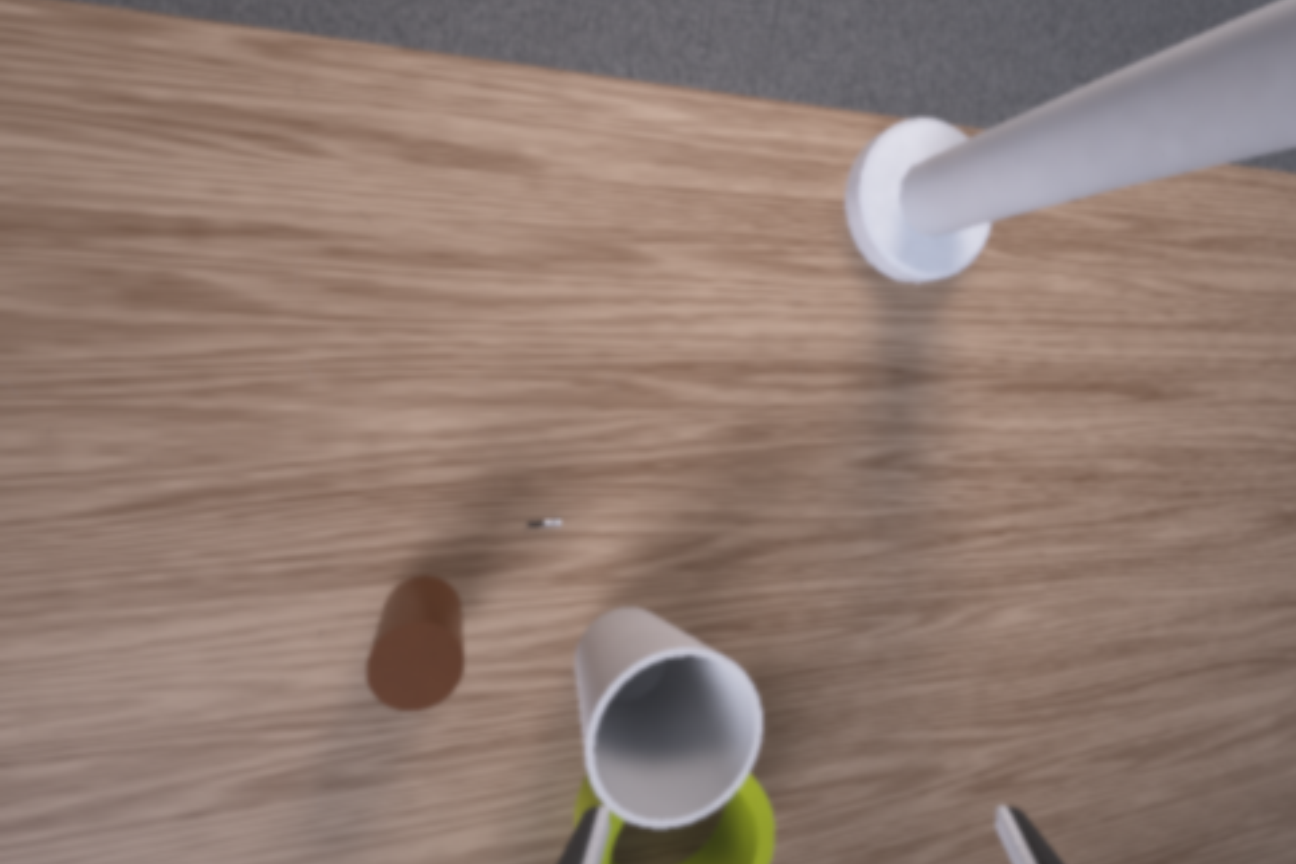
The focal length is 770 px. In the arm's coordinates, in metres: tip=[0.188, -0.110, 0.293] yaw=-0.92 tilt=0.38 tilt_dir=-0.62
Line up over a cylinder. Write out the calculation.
Cylinder: at (417, 645)
Going straight down, the gripper lands at: (572, 534)
Gap right in the picture ≈ -0.070 m
Gap up in the picture ≈ -0.024 m
Picture right, in the arm's axes = (cos(yaw), sin(yaw)) = (cos(-0.92), sin(-0.92)) = (0.606, -0.796)
Picture up, in the arm's axes = (-sin(yaw), cos(yaw)) = (0.796, 0.606)
Move = gap right · picture right + gap up · picture up = -0.070 · (0.606, -0.796) + (-0.024) · (0.796, 0.606) = (-0.062, 0.041) m
New position = tip + move = (0.188, -0.110) + (-0.062, 0.041) = (0.126, -0.069) m
Distance to move = √((-0.062)² + 0.041²) = 0.074 m
Lined up before moving (within 0.02 m)? 0.074 ≥ 0.02, so no
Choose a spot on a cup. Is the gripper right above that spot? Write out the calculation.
Cup: at (661, 720)
Going straight down, the gripper lands at: (572, 534)
Gap right in the picture ≈ 0.038 m
Gap up in the picture ≈ -0.090 m
Picture right, in the arm's axes = (cos(yaw), sin(yaw)) = (cos(-0.92), sin(-0.92)) = (0.606, -0.796)
Picture up, in the arm's axes = (-sin(yaw), cos(yaw)) = (0.796, 0.606)
Move = gap right · picture right + gap up · picture up = 0.038 · (0.606, -0.796) + (-0.090) · (0.796, 0.606) = (-0.049, -0.085) m
New position = tip + move = (0.188, -0.110) + (-0.049, -0.085) = (0.139, -0.195) m
Distance to move = √((-0.049)² + (-0.085)²) = 0.098 m
Lined up (within 0.02 m)? 0.098 ≥ 0.02, so no
